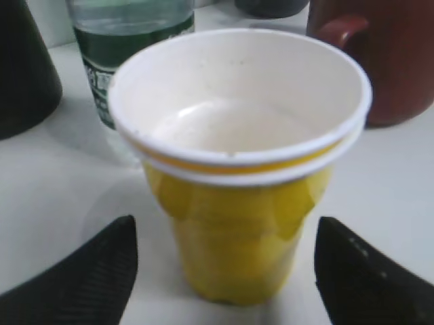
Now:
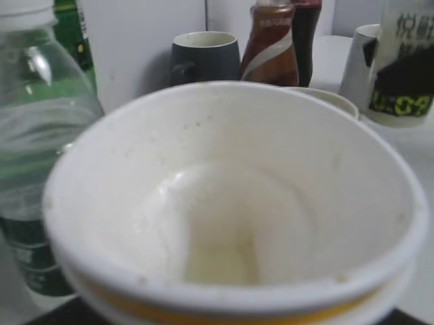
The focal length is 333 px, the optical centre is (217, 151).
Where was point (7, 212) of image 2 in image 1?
[86, 27]
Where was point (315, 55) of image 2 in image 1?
out of view
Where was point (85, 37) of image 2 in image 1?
out of view
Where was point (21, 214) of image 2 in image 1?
[100, 29]
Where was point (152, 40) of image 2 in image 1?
out of view
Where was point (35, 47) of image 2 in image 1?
out of view
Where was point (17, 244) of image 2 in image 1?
[94, 68]
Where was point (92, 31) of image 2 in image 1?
out of view
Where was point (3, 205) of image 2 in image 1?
[83, 19]
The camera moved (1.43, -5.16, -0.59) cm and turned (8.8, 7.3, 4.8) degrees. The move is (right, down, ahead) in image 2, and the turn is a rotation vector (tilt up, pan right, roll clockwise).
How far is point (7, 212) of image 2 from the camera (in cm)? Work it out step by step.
Same point in image 1: (86, 27)
Lens distortion: small
Corrected for the turn = (86, 27) rotated by (-8.8, -7.3, -4.8) degrees = (33, 90)
Shift in y = 90 - 212 = -122 px
Pixels from centre = 90 - 151 = -61 px
Depth = (focal length * move down - pixels from centre * move ahead) / shift = (333 * (-5.16) - (-61) * (-0.59)) / (-122) = (-1718.28 - 35.99) / (-122) = -1754.27 / (-122) = 14.4 cm
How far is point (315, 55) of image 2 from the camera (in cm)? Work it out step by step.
Same point in image 1: out of view, so can't triangulate
Estimated depth ≈ 61.8 cm
